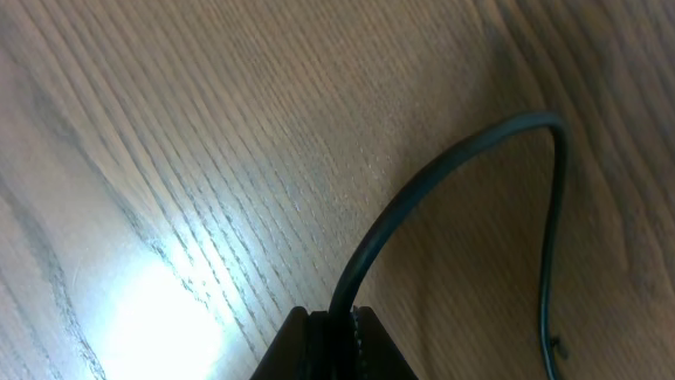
[request] If I drew a straight line from the spot at (185, 316) to the bench at (191, 161), how long would it be in centimeters? Return JSON.
[reply] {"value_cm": 8}
[request] If I drew a straight line from the spot at (250, 250) to the spot at (276, 145), how long would it be in centimeters? Return JSON.
[reply] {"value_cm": 5}
[request] If I drew a straight line from the spot at (98, 11) to the spot at (556, 323), how long would it be in centimeters? Return JSON.
[reply] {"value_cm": 27}
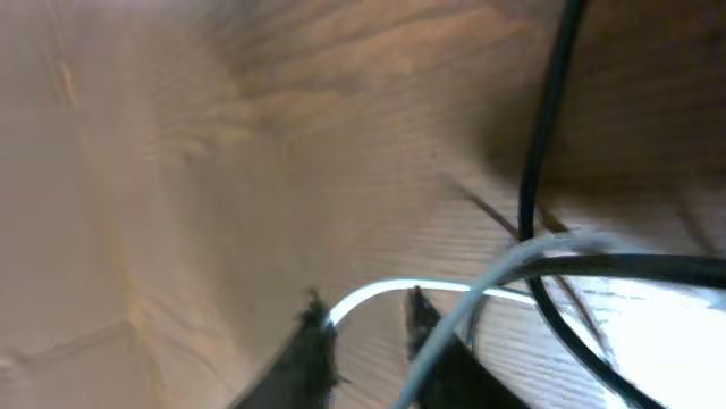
[request] If I drew a straight line from the spot at (302, 96) to the spot at (633, 339), how long would it be in centimeters? Return JSON.
[reply] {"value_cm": 17}
[request] If I drew a straight line from the spot at (76, 38) to the spot at (208, 147), how long would it be in centimeters? Return JSON.
[reply] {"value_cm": 41}
[request] If I drew a straight line from the spot at (259, 366) to the spot at (320, 97), how long would it be in centimeters? Return JSON.
[reply] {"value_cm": 25}
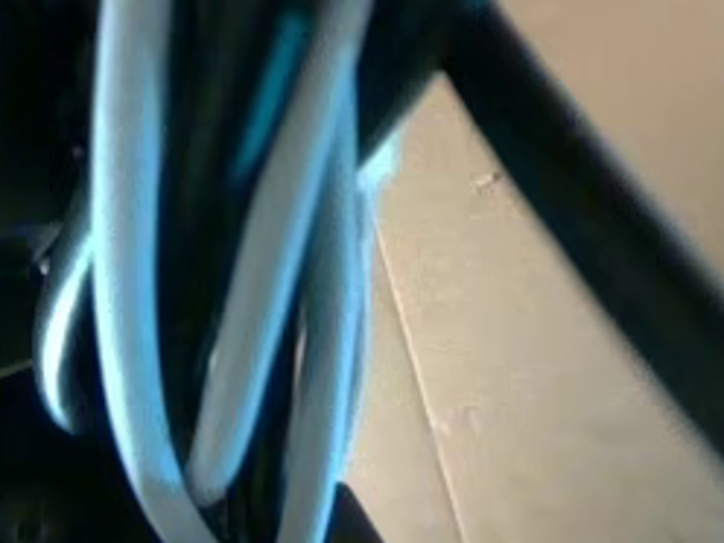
[request] If I drew a straight line from the spot at (541, 392) to the spot at (4, 337), how long would it be in centimeters? Return JSON.
[reply] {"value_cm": 86}
[request] If I drew a straight line from the spot at (643, 532) to the spot at (91, 494), how long would it be in centimeters? Return JSON.
[reply] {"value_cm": 96}
[request] If I drew a straight line from the spot at (337, 211) to the spot at (36, 433), how long would it be in centimeters? Return JSON.
[reply] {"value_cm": 6}
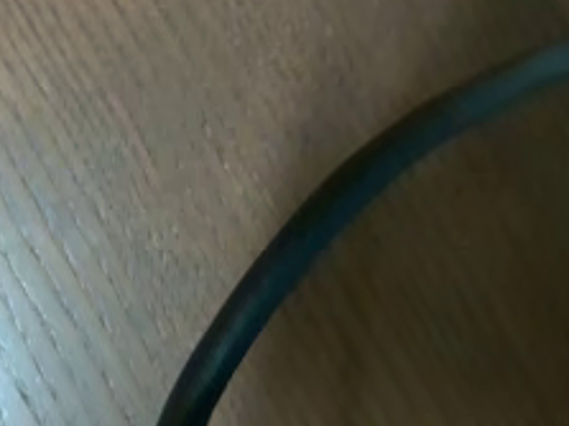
[request] If I drew a straight line from the spot at (378, 95) to the spot at (338, 360), how long would it be in centimeters? Return JSON.
[reply] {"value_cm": 6}
[request] If I drew a straight line from the spot at (404, 116) to the spot at (468, 289), how long would it be in centimeters? Return JSON.
[reply] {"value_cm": 4}
[request] If I drew a straight line from the spot at (409, 75) to the spot at (88, 164), how long would it be in centimeters? Return JSON.
[reply] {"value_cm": 7}
